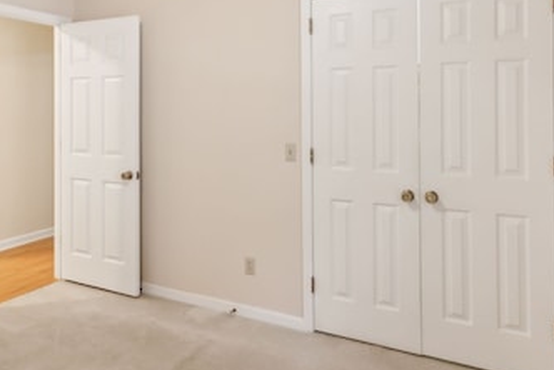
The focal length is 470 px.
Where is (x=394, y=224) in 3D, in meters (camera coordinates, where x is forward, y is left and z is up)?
(2.81, -0.66, -0.20)

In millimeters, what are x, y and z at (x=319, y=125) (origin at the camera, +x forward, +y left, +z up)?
(2912, -254, 378)

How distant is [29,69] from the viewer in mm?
4781

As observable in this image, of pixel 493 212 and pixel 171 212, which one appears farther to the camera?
pixel 171 212

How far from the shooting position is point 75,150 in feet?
12.0

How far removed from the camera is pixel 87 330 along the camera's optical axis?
9.87 feet

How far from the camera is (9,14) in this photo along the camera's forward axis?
314 centimetres

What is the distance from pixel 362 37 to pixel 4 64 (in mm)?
3840

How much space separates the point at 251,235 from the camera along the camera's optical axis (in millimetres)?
3239

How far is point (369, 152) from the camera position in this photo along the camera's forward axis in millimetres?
2806

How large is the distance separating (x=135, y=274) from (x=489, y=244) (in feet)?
7.77

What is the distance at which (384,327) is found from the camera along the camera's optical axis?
2911mm

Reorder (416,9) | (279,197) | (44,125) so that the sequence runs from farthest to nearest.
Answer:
(44,125) > (279,197) > (416,9)

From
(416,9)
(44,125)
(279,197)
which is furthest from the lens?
(44,125)

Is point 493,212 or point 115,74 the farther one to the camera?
point 115,74

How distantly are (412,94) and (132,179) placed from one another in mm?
2038

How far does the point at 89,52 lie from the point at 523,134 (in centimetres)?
298

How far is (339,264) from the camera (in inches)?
118

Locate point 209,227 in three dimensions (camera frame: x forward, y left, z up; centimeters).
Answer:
(336, 49, -28)

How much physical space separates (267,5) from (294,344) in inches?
82.7

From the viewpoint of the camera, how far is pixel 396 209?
2.79 metres

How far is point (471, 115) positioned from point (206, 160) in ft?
5.62

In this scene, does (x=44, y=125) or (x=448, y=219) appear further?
(x=44, y=125)
